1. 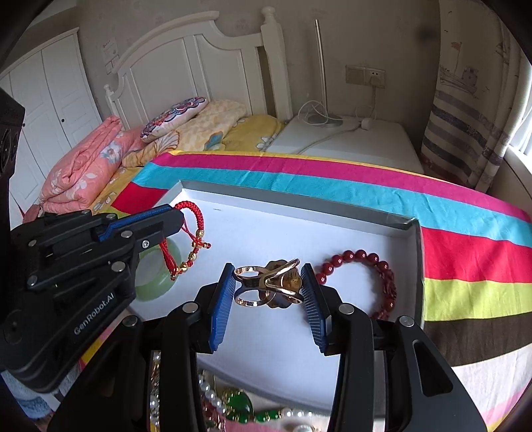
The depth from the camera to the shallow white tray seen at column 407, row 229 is 16 centimetres.
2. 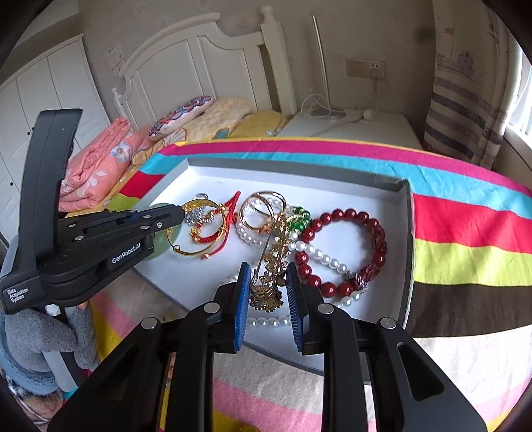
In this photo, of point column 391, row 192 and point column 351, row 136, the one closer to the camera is point column 391, row 192.
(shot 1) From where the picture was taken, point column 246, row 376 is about 12 centimetres away.
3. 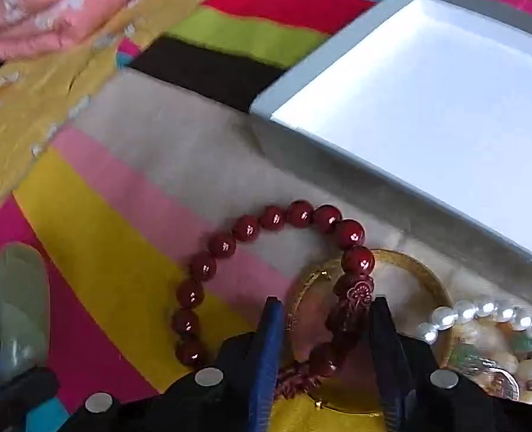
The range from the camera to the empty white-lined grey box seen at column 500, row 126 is 15 centimetres.
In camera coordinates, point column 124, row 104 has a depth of 23 centimetres.
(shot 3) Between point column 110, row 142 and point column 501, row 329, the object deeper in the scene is point column 110, row 142.
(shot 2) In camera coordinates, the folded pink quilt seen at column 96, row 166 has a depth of 73 centimetres.
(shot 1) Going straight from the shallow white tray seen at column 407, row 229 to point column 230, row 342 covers 19 centimetres.
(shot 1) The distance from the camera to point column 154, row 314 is 16 centimetres.
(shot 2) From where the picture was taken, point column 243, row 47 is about 72 centimetres away.
